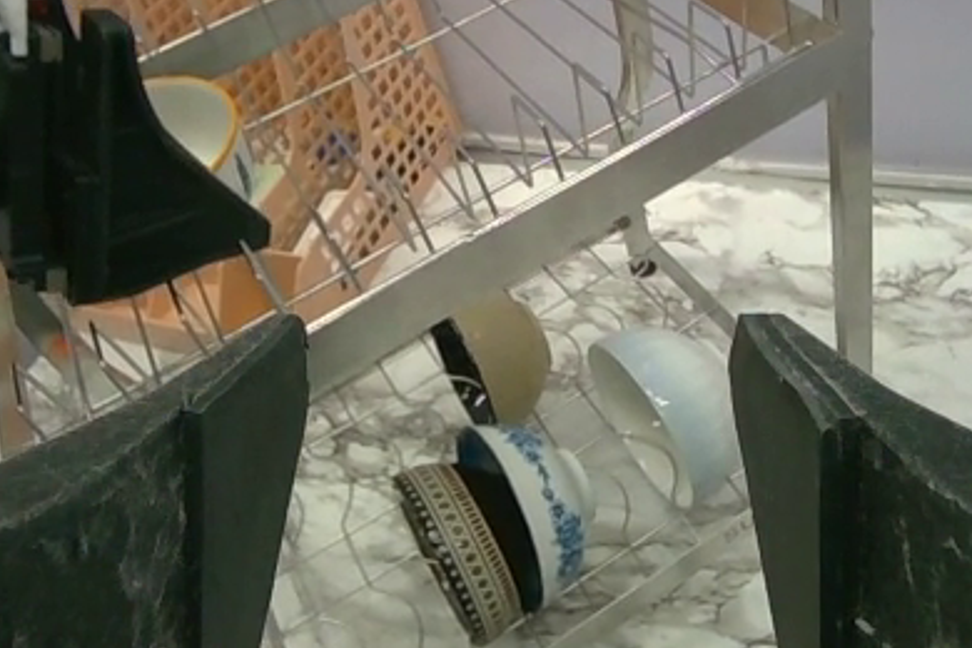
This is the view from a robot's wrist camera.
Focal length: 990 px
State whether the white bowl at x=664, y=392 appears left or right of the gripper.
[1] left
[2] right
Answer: 2
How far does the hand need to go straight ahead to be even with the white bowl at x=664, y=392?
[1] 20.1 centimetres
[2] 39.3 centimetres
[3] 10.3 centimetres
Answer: 1
